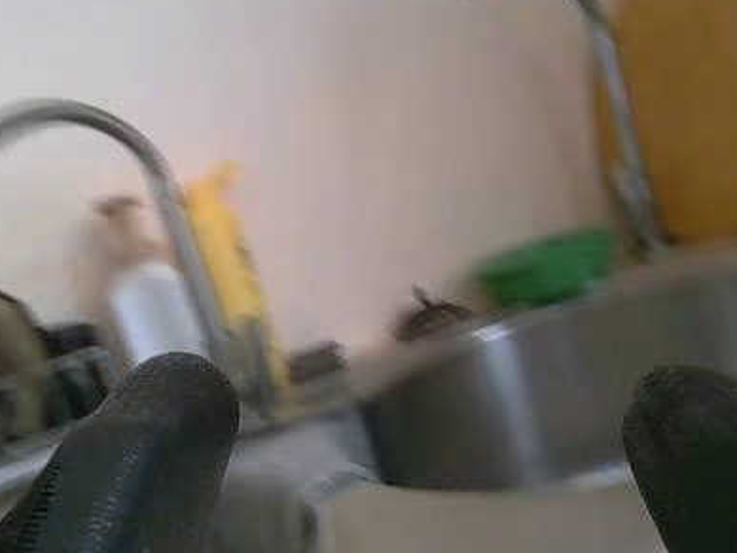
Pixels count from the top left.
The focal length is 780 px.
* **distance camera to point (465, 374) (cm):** 62.0
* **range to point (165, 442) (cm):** 7.7
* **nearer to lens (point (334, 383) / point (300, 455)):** point (300, 455)
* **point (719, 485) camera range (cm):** 7.9
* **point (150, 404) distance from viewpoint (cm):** 8.3
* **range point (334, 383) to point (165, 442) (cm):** 54.3
